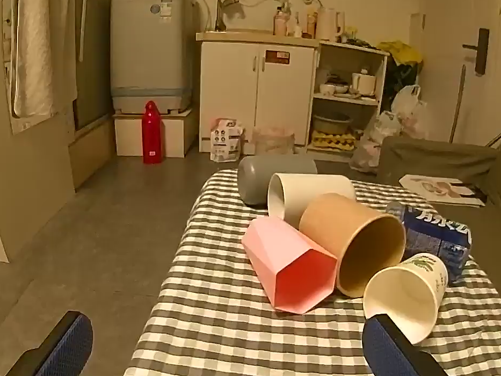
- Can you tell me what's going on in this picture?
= Several cups lie on their sides on a checkered tablecloth, with a kitchen area in the background and two dark gripper fingers at the bottom edges.
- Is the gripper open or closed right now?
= The gripper is open, with its two fingers wide apart.
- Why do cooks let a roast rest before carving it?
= Resting helps the meat hold on to its juices, so less runs out when it is cut.
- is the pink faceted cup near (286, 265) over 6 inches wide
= No
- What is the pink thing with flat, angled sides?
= A pink faceted cup
